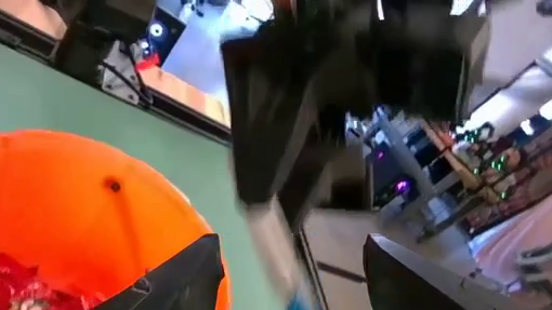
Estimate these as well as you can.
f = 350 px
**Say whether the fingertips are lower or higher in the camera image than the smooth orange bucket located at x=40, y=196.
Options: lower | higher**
lower

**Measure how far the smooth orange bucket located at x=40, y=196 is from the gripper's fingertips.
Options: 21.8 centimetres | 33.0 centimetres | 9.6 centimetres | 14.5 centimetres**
21.8 centimetres

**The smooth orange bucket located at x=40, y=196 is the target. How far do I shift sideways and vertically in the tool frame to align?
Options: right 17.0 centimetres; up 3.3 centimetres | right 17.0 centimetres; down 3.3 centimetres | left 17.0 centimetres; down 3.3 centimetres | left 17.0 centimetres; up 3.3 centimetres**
left 17.0 centimetres; down 3.3 centimetres

